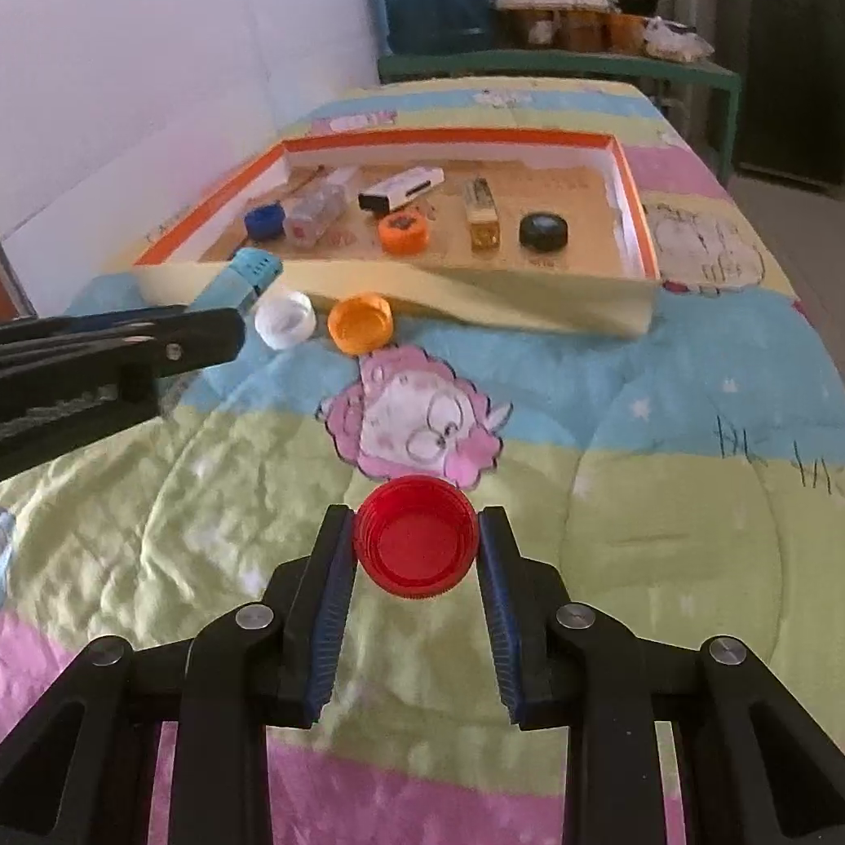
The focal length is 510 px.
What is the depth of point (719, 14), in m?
1.354
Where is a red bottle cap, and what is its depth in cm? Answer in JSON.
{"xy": [418, 546], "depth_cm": 11.6}
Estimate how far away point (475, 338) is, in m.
0.233
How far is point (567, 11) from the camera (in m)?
0.848
